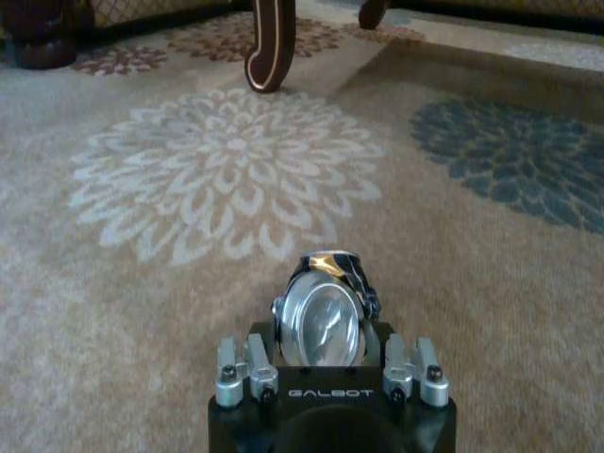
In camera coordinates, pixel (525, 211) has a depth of 38 centimeters.
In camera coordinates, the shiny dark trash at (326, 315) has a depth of 19 centimeters.
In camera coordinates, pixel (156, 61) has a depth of 77 centimeters.
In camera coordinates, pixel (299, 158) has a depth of 46 centimeters.
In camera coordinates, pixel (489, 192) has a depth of 41 centimeters.
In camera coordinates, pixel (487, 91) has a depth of 69 centimeters.
